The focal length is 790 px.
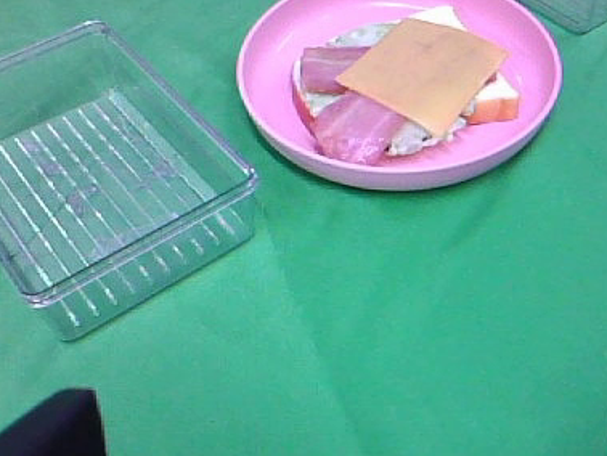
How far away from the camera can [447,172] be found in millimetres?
461

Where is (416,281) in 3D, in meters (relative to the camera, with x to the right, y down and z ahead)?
(0.063, 0.030, 0.439)

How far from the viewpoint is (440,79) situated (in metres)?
0.501

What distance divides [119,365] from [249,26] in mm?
296

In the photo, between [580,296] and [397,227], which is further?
[397,227]

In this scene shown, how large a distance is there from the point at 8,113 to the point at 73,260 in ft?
0.425

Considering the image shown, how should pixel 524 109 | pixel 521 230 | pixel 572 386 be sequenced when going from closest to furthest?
pixel 572 386, pixel 521 230, pixel 524 109

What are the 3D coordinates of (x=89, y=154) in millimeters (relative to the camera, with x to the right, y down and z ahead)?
(-137, -47, 521)

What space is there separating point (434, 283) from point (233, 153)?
133mm

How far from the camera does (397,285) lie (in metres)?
0.438

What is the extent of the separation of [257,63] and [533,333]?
0.260 m

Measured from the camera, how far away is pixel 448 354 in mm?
407

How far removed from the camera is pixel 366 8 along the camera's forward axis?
0.583 meters

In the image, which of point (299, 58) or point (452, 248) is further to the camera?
point (299, 58)

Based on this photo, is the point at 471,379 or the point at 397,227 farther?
the point at 397,227

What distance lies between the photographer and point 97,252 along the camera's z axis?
0.467 m

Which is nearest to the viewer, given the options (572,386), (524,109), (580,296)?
(572,386)

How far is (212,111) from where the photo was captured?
542 mm

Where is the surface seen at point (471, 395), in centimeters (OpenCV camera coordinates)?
(8.4, 8.4, 39.1)

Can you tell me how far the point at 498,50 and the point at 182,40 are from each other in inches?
9.18

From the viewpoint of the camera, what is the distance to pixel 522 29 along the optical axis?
0.539 metres

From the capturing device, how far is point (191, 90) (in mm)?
558

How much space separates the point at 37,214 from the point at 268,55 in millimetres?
185
